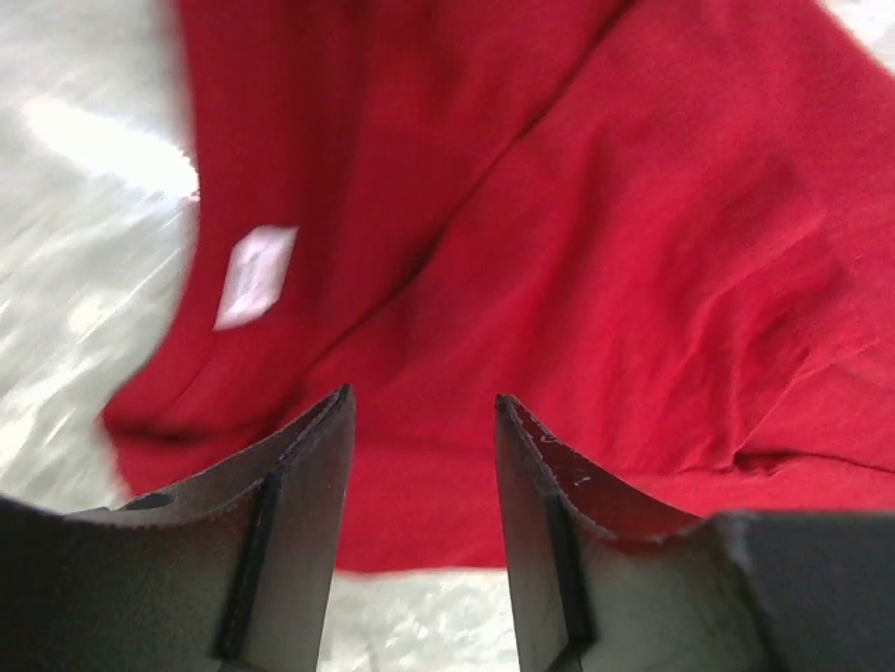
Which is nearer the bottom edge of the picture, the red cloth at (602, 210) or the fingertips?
the fingertips
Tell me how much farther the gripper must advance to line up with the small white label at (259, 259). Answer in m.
0.039 meters
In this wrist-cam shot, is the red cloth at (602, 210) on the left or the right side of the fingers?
right
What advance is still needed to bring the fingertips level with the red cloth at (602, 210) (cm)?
6.8 centimeters
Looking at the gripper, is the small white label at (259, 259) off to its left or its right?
left
